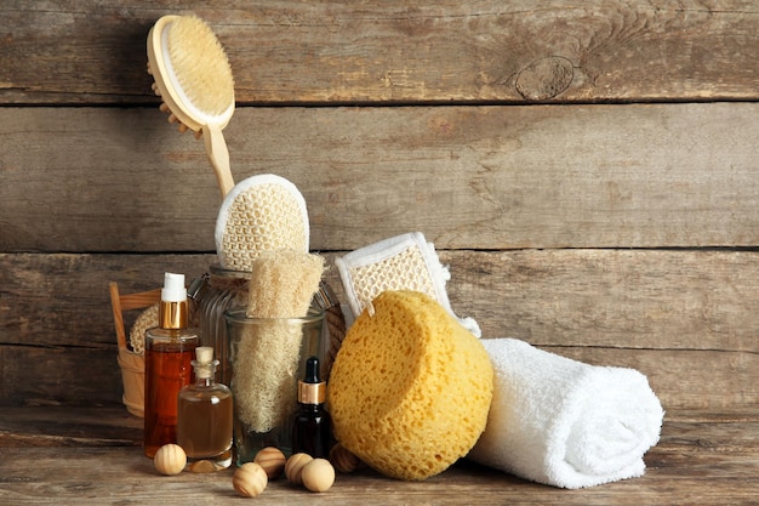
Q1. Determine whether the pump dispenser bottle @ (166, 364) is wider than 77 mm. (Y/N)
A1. N

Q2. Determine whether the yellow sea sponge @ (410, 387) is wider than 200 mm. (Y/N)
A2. N

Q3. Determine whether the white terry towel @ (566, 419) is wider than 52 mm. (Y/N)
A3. Y

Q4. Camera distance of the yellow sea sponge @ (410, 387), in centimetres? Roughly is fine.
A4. about 114 cm

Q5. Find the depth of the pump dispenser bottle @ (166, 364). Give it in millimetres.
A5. about 1231 mm

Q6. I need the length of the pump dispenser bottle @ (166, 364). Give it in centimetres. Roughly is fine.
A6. about 16 cm

